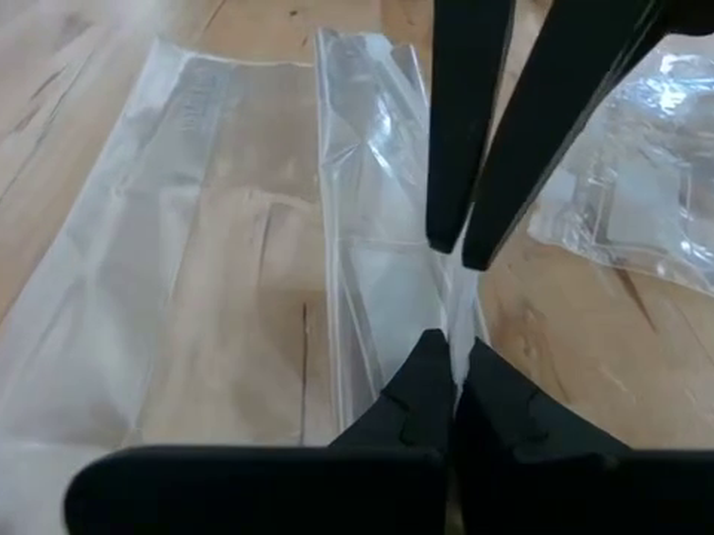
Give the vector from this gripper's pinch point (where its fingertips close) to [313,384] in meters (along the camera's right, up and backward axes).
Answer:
(-0.030, -0.007, -0.004)

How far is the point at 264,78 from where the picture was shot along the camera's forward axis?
0.187 meters

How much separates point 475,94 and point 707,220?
0.123 m

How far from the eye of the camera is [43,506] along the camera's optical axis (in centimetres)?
9.7

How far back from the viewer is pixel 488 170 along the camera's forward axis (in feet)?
0.245

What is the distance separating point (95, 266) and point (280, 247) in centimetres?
4.7

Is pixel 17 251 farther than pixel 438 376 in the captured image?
Yes

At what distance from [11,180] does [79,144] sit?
22mm

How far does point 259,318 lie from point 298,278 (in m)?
0.015

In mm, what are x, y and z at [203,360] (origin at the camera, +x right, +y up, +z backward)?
(-36, -22, -117)

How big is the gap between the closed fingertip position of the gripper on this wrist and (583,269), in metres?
0.057

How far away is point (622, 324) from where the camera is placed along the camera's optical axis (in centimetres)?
12.4

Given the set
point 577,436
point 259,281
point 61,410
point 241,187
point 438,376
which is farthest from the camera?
point 241,187

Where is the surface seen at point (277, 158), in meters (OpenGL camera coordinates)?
(-0.025, 0.036, -0.160)

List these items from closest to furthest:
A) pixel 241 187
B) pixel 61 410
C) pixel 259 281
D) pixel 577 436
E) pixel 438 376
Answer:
pixel 577 436, pixel 438 376, pixel 61 410, pixel 259 281, pixel 241 187

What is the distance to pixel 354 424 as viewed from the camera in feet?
0.212

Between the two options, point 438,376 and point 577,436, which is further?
point 438,376

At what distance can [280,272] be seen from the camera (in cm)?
13.3

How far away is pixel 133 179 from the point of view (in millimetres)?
153

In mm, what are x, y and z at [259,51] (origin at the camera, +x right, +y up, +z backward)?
(-39, 87, -199)

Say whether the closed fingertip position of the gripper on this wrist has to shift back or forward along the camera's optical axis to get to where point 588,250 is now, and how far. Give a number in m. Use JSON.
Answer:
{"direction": "forward", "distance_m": 0.030}

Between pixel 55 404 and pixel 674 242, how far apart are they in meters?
0.170

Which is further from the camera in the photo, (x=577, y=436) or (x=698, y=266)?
(x=698, y=266)

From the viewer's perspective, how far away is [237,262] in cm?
13.5

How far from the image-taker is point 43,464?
10.2 cm

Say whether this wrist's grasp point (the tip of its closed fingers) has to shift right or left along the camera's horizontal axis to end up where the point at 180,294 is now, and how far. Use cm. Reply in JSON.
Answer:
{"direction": "left", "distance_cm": 6.5}

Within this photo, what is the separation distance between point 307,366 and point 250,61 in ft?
0.440
